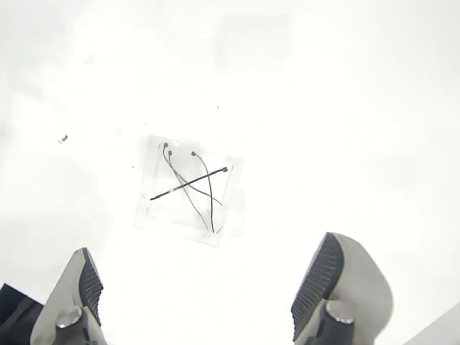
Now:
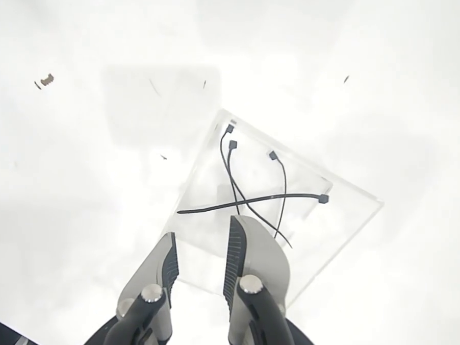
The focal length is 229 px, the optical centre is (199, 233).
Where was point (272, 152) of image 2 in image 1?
[192, 152]
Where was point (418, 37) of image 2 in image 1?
[245, 81]
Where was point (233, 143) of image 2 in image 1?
[169, 152]
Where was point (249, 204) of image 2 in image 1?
[190, 185]
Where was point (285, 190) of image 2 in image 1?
[206, 171]
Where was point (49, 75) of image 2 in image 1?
[65, 135]
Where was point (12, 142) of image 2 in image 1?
[48, 176]
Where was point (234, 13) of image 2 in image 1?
[152, 89]
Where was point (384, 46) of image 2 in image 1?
[230, 88]
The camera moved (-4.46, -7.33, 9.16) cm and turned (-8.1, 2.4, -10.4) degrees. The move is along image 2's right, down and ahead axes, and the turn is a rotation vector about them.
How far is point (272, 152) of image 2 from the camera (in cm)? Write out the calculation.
In image 1: (192, 152)
Lens distortion: small
With the camera's turn undone = (192, 152) rotated by (8.1, -2.4, 10.4) degrees = (200, 113)
Shift in x = 200 - 272 = -72 px
Pixels from centre = 200 - 199 = 1 px
Depth = (focal length * move right - pixels from centre * move ahead) / shift = (229 * (-4.46) - 1 * 9.16) / (-72) = (-1021.34 - 9.16) / (-72) = -1030.5 / (-72) = 14.3 cm
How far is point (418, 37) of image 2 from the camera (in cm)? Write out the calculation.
In image 1: (245, 81)
Lens distortion: small
With the camera's turn undone = (245, 81) rotated by (8.1, -2.4, 10.4) degrees = (272, 43)
Shift in x = 272 - 418 = -146 px
Pixels from centre = 272 - 199 = 73 px
Depth = (focal length * move right - pixels from centre * move ahead) / shift = (229 * (-4.46) - 73 * 9.16) / (-146) = (-1021.34 - 668.68) / (-146) = -1690.02 / (-146) = 11.6 cm
